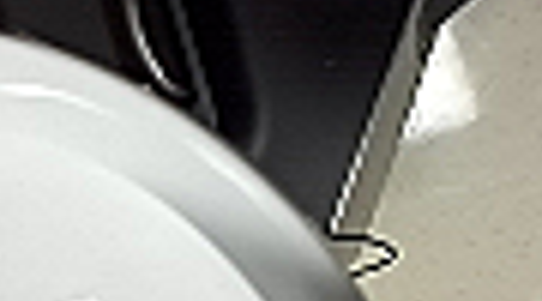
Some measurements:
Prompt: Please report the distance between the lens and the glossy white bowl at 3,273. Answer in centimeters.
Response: 14.7 centimeters

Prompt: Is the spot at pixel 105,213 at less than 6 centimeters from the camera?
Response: Nope

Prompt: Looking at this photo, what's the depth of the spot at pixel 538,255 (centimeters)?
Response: 72.5 centimeters

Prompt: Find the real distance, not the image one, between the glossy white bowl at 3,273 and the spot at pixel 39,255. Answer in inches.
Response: 0.5 inches

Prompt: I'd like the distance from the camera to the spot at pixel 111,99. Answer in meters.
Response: 0.108 meters

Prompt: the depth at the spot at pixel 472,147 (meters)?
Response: 0.724 meters

